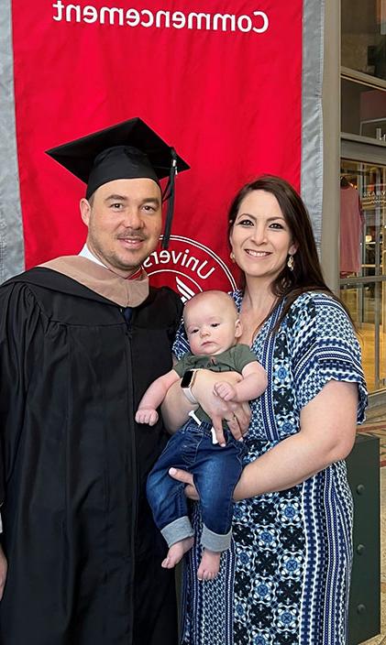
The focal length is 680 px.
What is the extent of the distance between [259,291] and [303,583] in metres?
0.76

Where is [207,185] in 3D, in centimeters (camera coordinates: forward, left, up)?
(234, -5, 47)

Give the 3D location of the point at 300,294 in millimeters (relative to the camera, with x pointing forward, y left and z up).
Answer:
(1770, -278, 72)

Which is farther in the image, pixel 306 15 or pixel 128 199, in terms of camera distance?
pixel 306 15

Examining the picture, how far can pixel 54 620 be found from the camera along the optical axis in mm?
1677

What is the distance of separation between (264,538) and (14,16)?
168 centimetres

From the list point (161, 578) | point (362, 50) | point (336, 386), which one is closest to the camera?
point (336, 386)

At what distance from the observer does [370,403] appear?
6.61 metres

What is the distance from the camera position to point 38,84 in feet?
6.99

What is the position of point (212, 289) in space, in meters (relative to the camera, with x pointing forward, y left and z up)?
(2.38, -0.07, 0.12)

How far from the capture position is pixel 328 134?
2463mm

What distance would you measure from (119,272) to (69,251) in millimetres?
441

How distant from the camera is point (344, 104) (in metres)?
5.94

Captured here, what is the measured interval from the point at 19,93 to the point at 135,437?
1.13m

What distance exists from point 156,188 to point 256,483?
821 mm

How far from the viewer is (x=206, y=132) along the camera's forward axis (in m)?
2.33

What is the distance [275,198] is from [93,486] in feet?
2.91

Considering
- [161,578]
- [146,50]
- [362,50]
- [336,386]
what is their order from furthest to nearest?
[362,50], [146,50], [161,578], [336,386]

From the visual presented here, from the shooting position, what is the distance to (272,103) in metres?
2.38

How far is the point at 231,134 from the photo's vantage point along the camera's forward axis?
235cm

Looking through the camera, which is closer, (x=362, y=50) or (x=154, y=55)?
(x=154, y=55)

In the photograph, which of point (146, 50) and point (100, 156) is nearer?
point (100, 156)

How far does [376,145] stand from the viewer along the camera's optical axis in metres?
5.93
